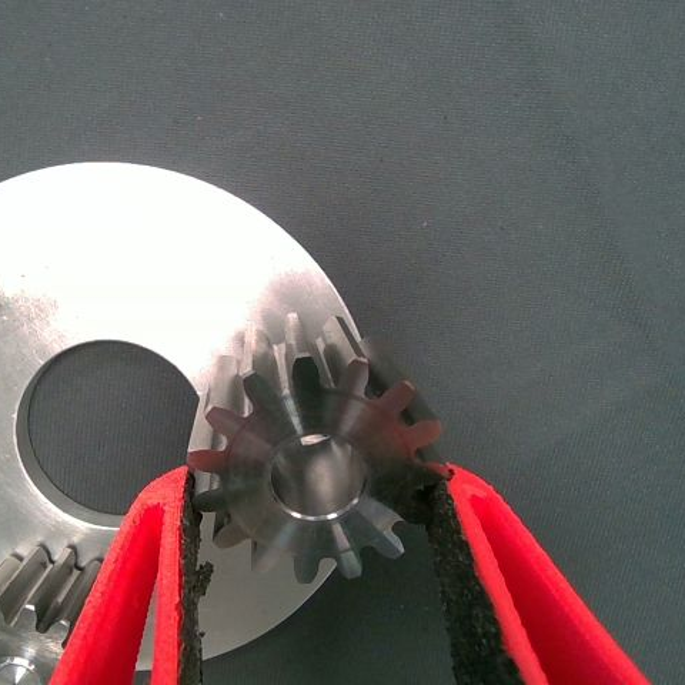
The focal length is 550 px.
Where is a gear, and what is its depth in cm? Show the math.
Pixel: (308, 455)
Endpoints: (252, 559), (366, 357)
Size in the image = √((366 - 252)² + (559 - 357)²) = 232 px
Physical size ≈ 3.9 cm
Depth = focal length · physical size / size in the image = 550 · 3.9 / 232 = 9.2 cm
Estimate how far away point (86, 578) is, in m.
0.14
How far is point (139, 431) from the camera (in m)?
0.15
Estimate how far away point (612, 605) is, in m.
0.16
